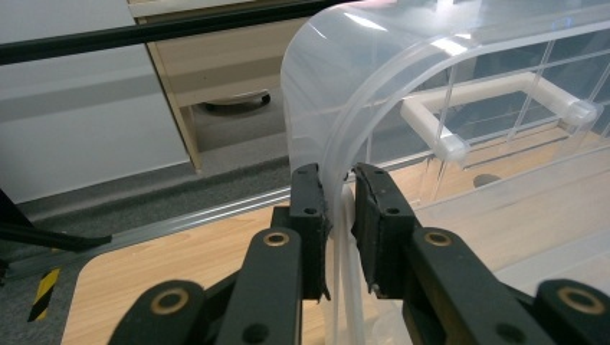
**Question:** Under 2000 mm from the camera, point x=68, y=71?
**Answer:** yes

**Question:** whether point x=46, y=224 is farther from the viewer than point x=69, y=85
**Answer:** yes

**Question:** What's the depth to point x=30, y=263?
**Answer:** Close to 1105 mm.

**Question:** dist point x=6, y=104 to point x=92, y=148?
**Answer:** ~283 mm

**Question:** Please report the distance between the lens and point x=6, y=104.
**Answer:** About 1047 mm from the camera.

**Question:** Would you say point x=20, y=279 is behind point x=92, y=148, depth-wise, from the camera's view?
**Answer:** no

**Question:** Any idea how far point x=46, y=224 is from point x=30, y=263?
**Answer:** It's about 201 mm.

